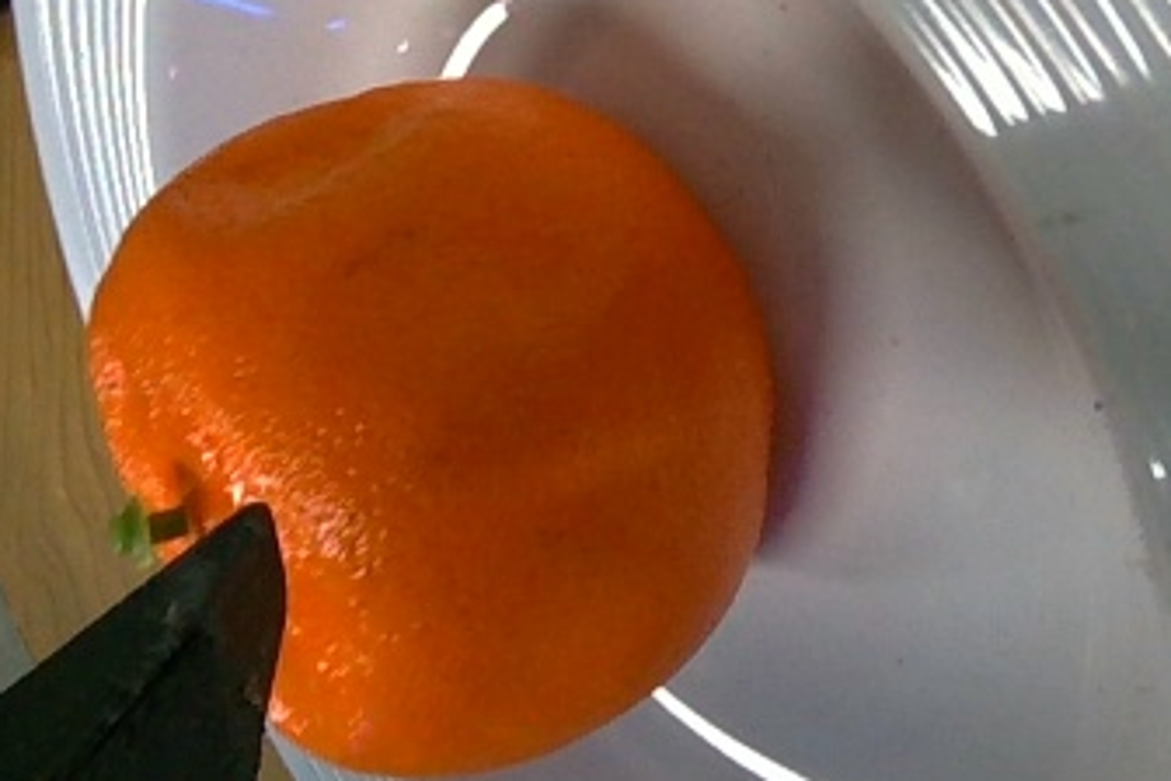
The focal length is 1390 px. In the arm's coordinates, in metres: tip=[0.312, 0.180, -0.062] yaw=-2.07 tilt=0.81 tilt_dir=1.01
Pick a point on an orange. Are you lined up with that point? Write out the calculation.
Orange: at (423, 319)
Spot straight below the gripper: (1075, 373)
Offset right in the picture ≈ -0.043 m
Offset up in the picture ≈ 0.002 m
Picture right, in the arm's axes = (cos(yaw), sin(yaw)) = (cos(-2.07), sin(-2.07)) = (-0.479, -0.878)
Picture up, in the arm's axes = (-sin(yaw), cos(yaw)) = (0.878, -0.479)
Move = offset right × picture right + offset up × picture up = -0.043 × (-0.479, -0.878) + 0.002 × (0.878, -0.479) = (0.022, 0.037) m
Goal = tip + move = (0.312, 0.180) + (0.022, 0.037) = (0.334, 0.217) m
Length of the move = √(0.022² + 0.037²) = 0.043 m
Lined up (within 0.02 m)? 0.043 ≥ 0.02, so no
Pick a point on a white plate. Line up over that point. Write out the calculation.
White plate: at (1099, 563)
Spot straight below the gripper: (1075, 373)
Offset right in the picture ≈ 0.005 m
Offset up in the picture ≈ -0.018 m
Picture right, in the arm's axes = (cos(yaw), sin(yaw)) = (cos(-2.07), sin(-2.07)) = (-0.479, -0.878)
Picture up, in the arm's axes = (-sin(yaw), cos(yaw)) = (0.878, -0.479)
Move = offset right × picture right + offset up × picture up = 0.005 × (-0.479, -0.878) + (-0.018) × (0.878, -0.479) = (-0.018, 0.004) m
Goal = tip + move = (0.312, 0.180) + (-0.018, 0.004) = (0.294, 0.184) m
Length of the move = √((-0.018)² + 0.004²) = 0.018 m
Lined up before the move (within 0.02 m)? 0.018 < 0.02, so yes
